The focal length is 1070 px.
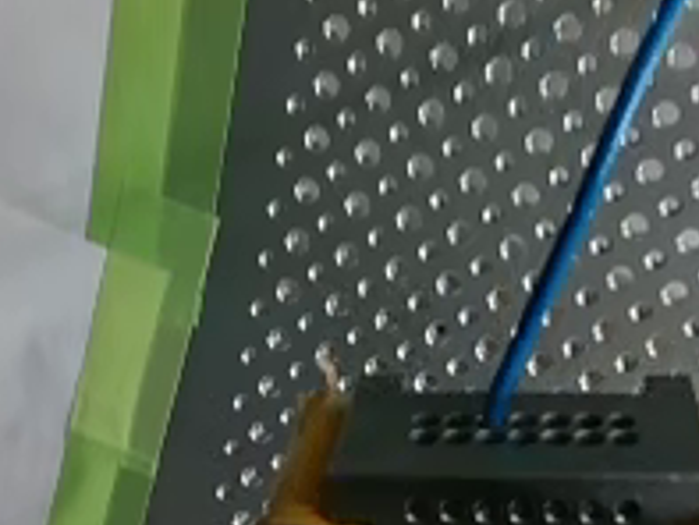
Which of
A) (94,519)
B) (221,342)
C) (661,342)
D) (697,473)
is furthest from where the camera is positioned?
(94,519)

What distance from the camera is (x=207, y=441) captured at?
0.438 m

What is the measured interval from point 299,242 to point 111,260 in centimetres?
7.7

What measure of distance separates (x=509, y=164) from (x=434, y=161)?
27mm

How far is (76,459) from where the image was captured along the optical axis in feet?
1.506

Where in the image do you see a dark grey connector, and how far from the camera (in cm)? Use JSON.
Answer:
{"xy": [534, 480], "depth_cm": 11.2}

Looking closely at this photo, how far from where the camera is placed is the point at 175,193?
1.371ft

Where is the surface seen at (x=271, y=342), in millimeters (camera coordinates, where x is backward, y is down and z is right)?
(-420, 31, -30)

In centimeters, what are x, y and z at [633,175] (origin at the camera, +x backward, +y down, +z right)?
(-36.0, -3.0, 9.8)

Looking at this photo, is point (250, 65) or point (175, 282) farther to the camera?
point (175, 282)

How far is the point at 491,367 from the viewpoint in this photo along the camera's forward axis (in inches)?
15.46

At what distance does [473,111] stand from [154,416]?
0.180 meters

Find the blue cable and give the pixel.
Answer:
(604, 150)

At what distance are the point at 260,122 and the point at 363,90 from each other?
41 millimetres

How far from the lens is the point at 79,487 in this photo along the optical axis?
0.461 m

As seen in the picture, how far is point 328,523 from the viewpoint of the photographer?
11.8 centimetres

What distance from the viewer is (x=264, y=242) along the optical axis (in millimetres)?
411

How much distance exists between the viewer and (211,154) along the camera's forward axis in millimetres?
410

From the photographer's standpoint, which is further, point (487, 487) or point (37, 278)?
point (37, 278)
